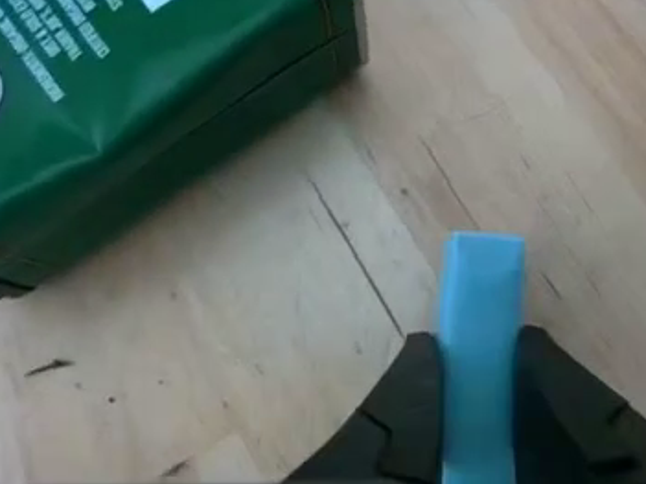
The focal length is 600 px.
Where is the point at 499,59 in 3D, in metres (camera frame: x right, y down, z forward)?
(0.033, -0.034, 0.110)

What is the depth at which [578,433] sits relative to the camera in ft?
0.209

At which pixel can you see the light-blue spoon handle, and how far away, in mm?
(483, 350), 90 mm

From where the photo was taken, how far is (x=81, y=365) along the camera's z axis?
10.6cm

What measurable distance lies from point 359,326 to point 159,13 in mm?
57

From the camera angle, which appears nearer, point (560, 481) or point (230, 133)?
point (560, 481)

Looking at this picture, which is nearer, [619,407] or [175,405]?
[619,407]

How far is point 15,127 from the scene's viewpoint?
88mm

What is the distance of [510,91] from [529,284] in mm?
37

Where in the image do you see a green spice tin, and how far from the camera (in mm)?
(59, 74), 89 mm

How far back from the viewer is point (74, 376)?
0.106 meters

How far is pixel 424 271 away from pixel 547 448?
44 millimetres

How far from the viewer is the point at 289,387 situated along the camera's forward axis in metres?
0.101

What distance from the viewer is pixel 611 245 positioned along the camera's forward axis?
0.100m

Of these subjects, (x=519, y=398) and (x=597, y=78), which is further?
(x=597, y=78)

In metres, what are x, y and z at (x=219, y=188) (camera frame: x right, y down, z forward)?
(-0.018, -0.009, 0.110)

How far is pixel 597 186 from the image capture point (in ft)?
0.337

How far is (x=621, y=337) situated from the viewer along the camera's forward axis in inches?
3.81

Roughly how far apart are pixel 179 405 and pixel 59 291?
29mm
